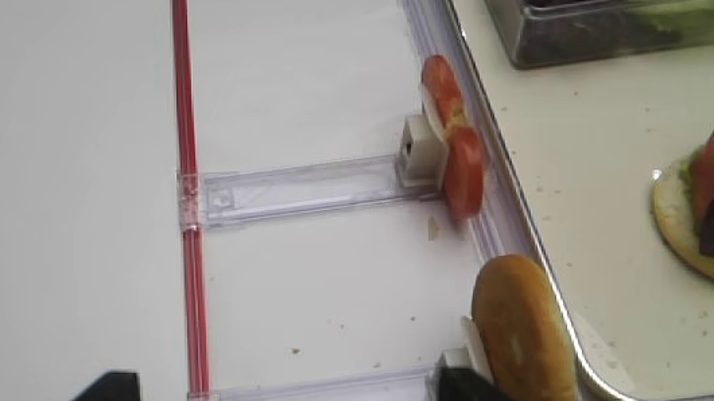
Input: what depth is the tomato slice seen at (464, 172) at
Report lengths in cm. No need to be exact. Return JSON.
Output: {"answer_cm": 34}
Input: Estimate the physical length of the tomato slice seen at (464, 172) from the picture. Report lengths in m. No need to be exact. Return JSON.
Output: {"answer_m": 0.05}
